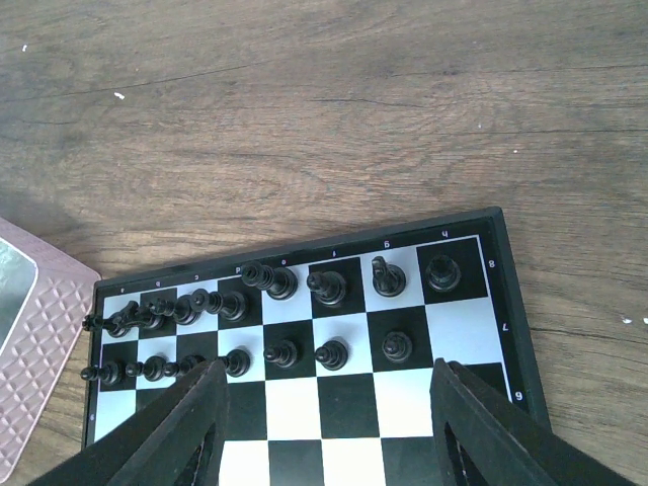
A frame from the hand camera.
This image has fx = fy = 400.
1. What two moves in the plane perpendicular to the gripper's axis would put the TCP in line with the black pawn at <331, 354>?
right 0.2 cm and down 6.5 cm
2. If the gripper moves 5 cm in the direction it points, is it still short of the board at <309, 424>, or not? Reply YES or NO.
YES
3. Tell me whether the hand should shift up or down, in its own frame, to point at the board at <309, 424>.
down
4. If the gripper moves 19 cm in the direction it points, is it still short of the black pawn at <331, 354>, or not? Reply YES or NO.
NO
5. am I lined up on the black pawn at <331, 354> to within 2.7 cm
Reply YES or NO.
NO
